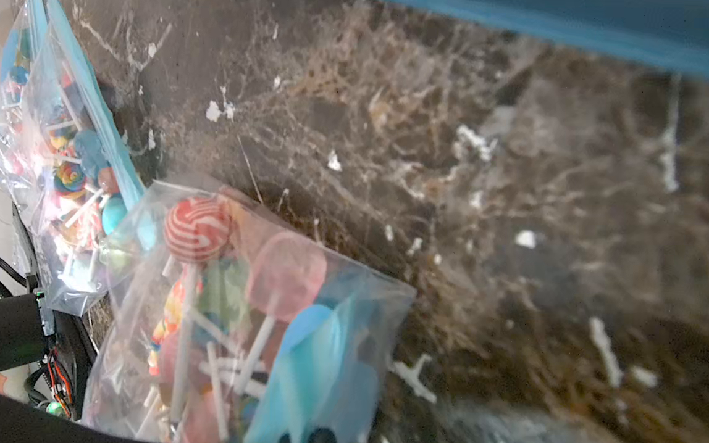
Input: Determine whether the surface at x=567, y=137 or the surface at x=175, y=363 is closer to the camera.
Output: The surface at x=567, y=137
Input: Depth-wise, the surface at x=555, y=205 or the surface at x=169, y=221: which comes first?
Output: The surface at x=555, y=205
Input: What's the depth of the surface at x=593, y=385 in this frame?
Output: 7.6 cm
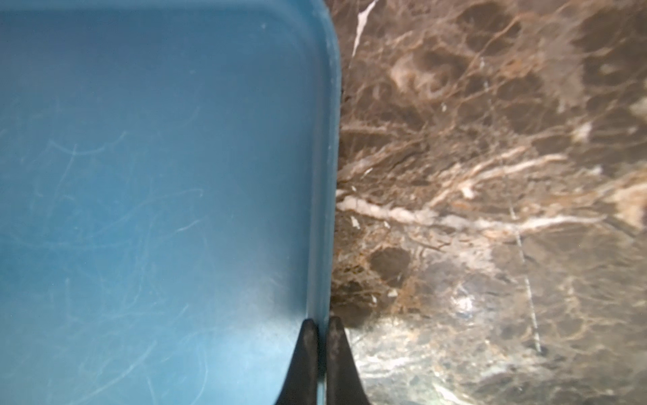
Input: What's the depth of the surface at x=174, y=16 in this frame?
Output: 8.6 cm
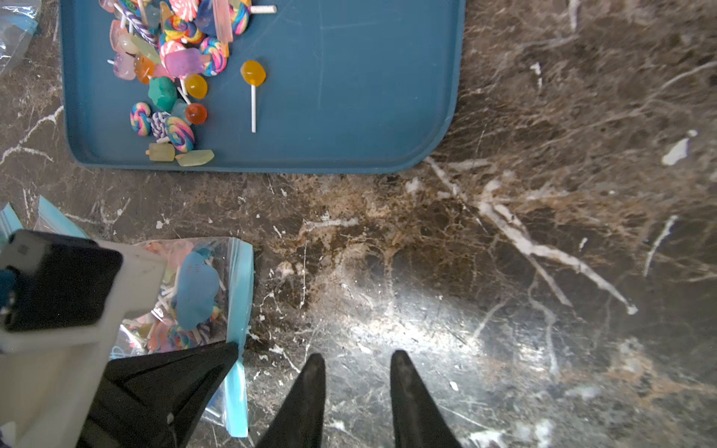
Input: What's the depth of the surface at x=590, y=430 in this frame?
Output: 12.5 cm
